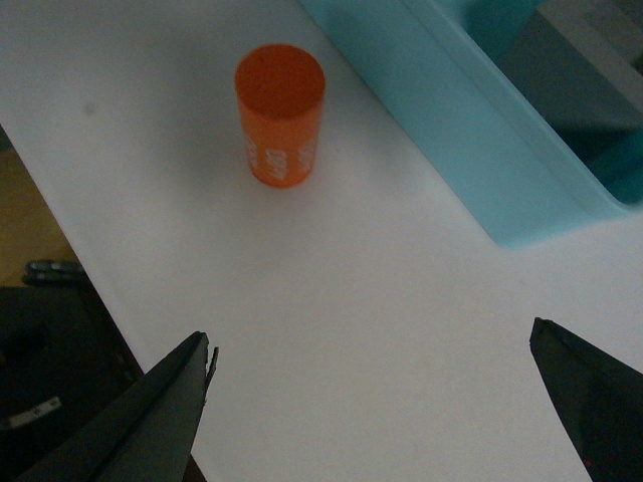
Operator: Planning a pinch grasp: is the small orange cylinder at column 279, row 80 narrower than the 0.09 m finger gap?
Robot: Yes.
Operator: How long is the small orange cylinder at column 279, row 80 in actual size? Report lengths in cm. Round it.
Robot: About 9 cm.
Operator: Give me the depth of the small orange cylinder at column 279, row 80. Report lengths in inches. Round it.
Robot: About 8 in.
